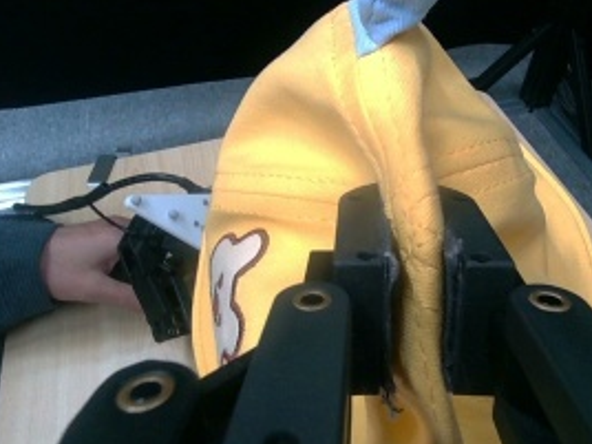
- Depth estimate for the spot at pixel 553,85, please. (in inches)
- 57.6 in
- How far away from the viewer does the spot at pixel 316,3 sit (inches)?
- 54.4 in
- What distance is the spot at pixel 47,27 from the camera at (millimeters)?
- 1329 mm
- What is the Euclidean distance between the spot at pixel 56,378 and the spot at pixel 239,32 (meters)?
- 1.201 m
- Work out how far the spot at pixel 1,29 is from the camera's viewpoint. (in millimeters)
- 1317 mm
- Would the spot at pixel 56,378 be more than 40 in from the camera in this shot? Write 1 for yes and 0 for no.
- 0
